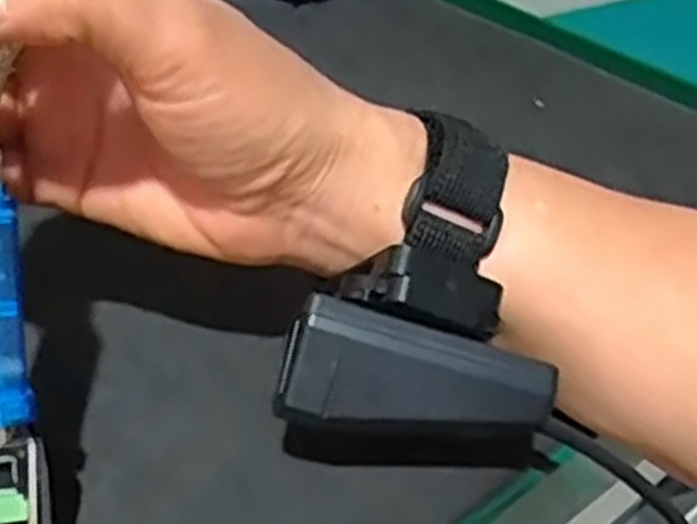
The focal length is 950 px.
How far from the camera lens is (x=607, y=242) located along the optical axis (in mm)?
274

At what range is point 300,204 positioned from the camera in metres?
0.259

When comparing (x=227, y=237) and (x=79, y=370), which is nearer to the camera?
(x=227, y=237)

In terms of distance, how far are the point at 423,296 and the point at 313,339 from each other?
30 mm

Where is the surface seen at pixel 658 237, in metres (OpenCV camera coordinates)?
(0.092, -0.007, 0.283)

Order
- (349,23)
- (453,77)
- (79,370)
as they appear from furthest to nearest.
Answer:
(349,23), (453,77), (79,370)

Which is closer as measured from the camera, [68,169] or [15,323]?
[15,323]

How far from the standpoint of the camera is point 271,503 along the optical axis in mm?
265

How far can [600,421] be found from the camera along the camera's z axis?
0.283 metres

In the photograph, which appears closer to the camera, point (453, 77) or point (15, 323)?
point (15, 323)

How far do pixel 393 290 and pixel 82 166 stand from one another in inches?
3.81

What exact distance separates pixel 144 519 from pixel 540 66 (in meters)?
0.348

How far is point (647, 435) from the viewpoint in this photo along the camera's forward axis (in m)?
0.282

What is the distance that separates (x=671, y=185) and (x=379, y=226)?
0.237 meters

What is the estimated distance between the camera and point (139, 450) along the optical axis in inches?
10.96

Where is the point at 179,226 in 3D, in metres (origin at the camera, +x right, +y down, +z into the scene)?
(-0.048, -0.010, 0.268)

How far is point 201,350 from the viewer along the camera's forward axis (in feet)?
1.033

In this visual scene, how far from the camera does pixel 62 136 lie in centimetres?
26.6

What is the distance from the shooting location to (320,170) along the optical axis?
25.2 cm

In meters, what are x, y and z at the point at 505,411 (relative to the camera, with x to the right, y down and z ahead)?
(0.040, 0.038, 0.245)

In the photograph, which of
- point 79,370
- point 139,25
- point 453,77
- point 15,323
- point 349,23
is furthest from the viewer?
point 349,23

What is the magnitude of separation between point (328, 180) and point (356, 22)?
0.341 metres
